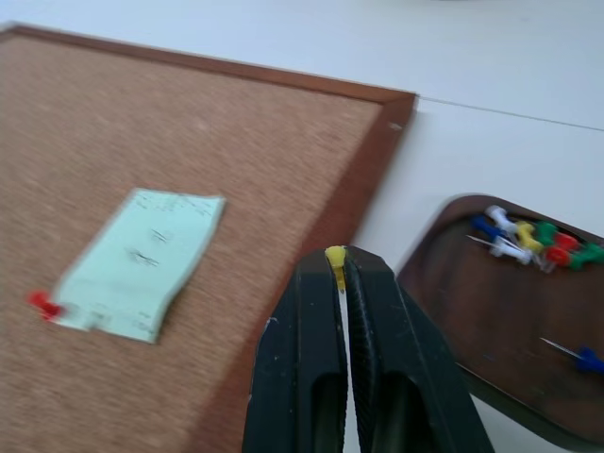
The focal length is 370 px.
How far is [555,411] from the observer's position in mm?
115

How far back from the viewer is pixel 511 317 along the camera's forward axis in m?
0.14

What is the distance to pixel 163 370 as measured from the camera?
128mm

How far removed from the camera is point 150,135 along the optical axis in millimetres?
222

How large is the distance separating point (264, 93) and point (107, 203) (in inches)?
4.89

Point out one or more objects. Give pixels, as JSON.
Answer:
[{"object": "yellow pushpin", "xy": [337, 261]}]

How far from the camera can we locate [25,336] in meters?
0.14

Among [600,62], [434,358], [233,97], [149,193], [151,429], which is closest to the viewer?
[434,358]

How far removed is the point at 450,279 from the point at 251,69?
0.678 feet

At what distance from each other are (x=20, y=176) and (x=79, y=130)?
4.5cm

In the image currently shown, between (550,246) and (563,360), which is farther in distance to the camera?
(550,246)

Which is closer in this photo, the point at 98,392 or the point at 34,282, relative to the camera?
the point at 98,392

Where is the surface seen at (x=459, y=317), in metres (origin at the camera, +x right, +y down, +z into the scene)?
(0.060, 0.034, 0.138)

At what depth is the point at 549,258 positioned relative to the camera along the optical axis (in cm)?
15.1

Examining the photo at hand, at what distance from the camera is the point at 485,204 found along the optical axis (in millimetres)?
174

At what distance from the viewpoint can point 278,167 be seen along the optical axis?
197 mm

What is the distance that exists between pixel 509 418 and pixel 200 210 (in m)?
0.15

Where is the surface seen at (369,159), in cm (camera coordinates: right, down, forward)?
(3.8, -3.6, 19.6)
